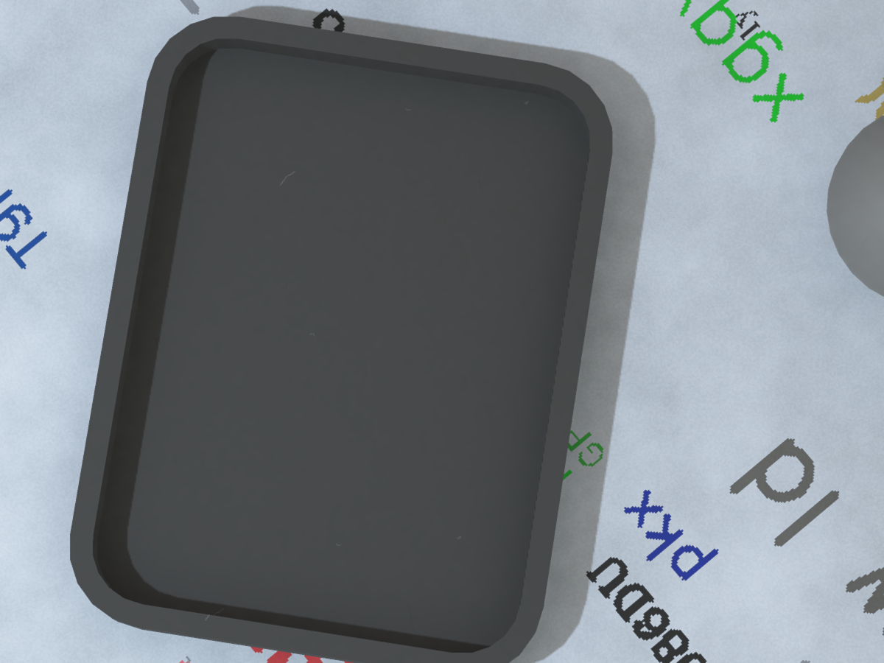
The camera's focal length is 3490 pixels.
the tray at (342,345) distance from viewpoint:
117 cm
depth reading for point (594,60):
119 cm
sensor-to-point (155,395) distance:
117 cm
